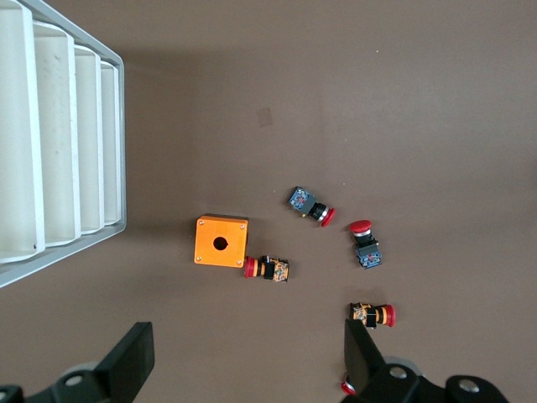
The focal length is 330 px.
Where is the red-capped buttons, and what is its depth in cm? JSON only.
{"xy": [369, 315], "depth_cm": 56.8}
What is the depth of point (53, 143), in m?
0.386
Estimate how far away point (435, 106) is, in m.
0.545
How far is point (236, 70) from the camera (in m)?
0.532
